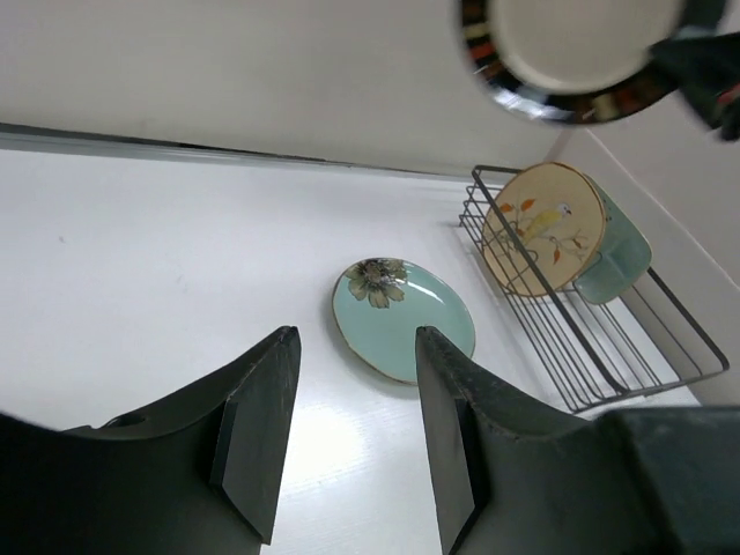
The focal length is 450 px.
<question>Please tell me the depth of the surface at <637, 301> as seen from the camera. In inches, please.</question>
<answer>33 inches</answer>
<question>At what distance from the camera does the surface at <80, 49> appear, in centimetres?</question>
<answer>53 centimetres</answer>
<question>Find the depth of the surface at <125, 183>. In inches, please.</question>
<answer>23 inches</answer>
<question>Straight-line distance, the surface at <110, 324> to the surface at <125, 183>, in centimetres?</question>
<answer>22 centimetres</answer>
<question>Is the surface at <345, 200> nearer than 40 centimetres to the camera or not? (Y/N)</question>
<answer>N</answer>
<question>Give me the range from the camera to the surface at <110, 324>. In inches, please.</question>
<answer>18 inches</answer>
